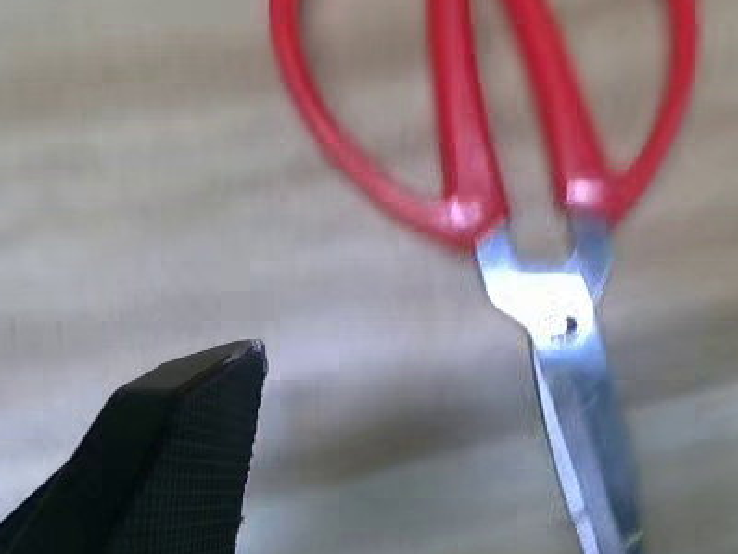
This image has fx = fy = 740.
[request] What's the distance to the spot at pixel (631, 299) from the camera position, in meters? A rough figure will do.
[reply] Depth: 0.15 m.
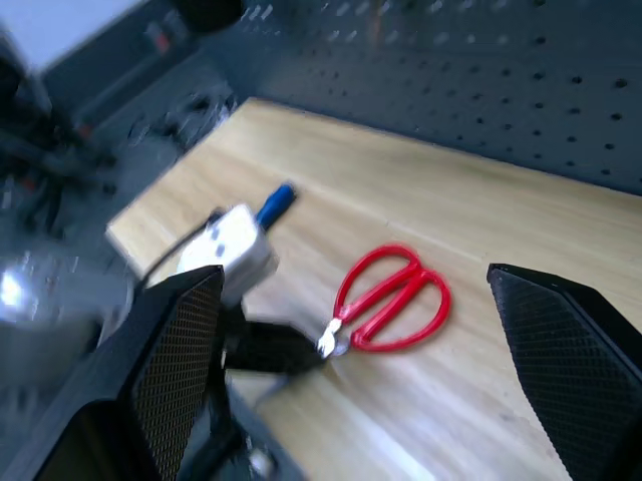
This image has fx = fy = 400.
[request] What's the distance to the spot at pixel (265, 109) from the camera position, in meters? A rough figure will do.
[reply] Depth: 0.60 m.
